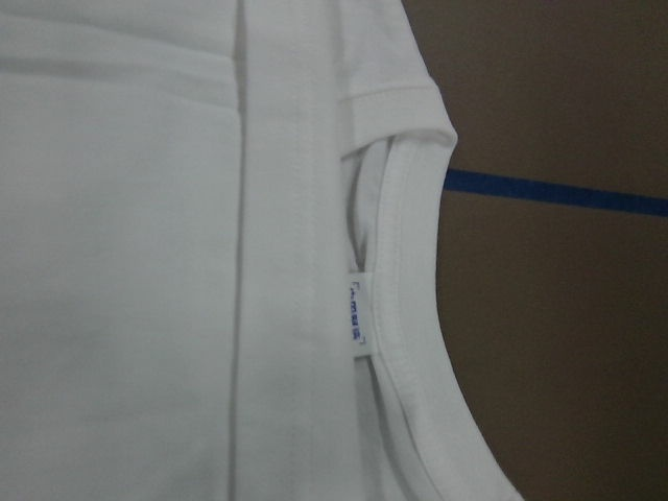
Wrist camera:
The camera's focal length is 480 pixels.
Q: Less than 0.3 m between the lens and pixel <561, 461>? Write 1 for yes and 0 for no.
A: 1
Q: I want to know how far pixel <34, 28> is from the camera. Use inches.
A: 5.9 in
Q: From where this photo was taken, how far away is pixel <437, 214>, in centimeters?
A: 19.5 cm
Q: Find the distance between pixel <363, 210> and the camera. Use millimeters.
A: 184 mm
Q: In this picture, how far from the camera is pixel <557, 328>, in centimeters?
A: 21.4 cm
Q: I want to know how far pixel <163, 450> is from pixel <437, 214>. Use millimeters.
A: 129 mm
